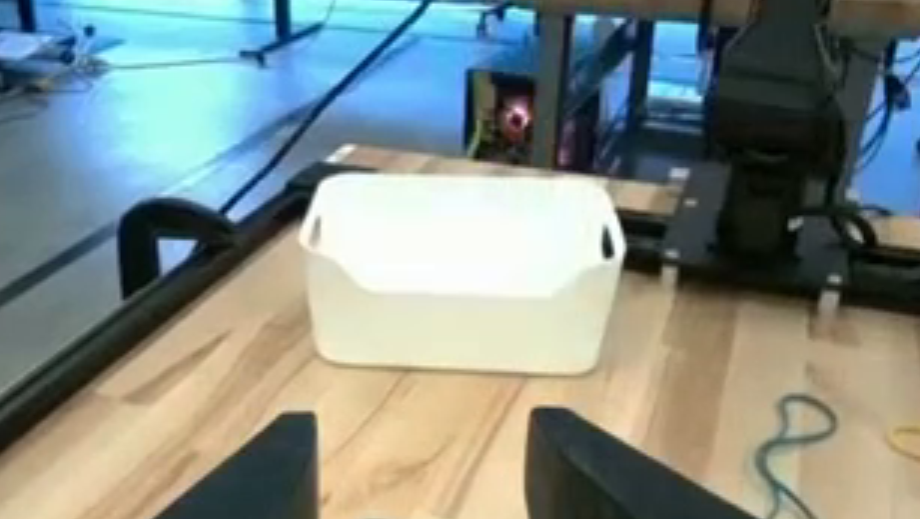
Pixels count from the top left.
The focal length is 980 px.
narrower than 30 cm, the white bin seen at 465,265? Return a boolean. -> True
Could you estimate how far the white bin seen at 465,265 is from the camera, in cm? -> 65.7 cm.
